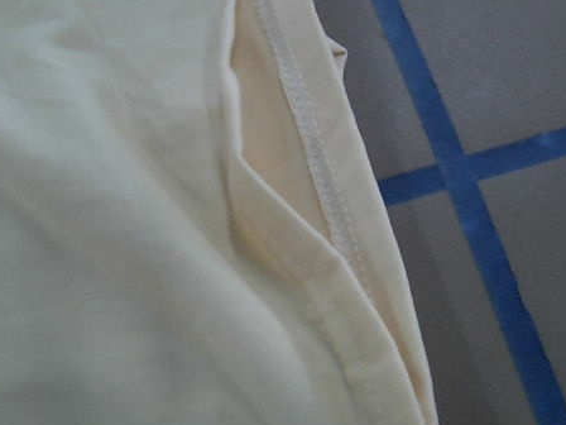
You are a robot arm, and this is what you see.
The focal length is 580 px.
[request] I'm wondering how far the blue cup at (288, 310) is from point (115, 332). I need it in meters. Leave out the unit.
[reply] Not found
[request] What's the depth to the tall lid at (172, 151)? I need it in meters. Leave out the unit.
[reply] Tall lid not found
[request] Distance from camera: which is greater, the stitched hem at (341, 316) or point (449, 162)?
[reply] point (449, 162)
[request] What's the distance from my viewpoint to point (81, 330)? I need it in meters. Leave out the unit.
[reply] 0.176
